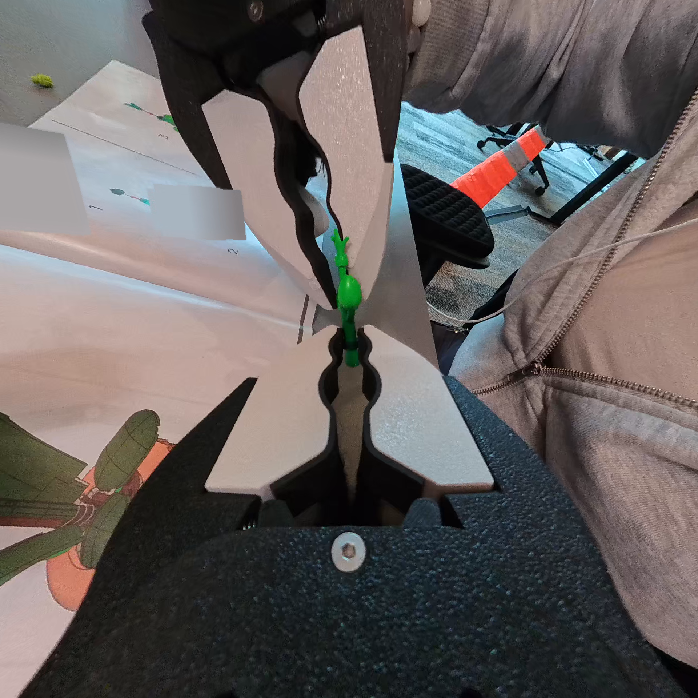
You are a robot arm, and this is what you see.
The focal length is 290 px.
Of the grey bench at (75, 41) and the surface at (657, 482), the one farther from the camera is the grey bench at (75, 41).
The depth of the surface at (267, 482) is 6.5cm.
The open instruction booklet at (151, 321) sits 14.2cm from the camera.
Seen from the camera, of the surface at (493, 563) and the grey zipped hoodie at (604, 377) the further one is the grey zipped hoodie at (604, 377).
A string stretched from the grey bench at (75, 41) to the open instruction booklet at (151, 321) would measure 24.7cm.
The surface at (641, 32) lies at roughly 19.7cm from the camera.
